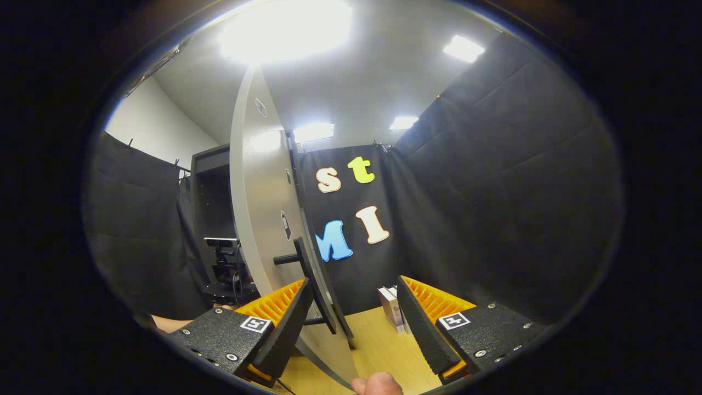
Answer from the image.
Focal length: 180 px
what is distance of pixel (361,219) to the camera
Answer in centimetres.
121.1
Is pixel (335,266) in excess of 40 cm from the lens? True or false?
true
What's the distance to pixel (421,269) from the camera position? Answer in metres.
1.019
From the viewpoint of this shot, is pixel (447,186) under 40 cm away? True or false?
false
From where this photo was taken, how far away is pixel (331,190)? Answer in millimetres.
1314
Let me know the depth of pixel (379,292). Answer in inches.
25.3
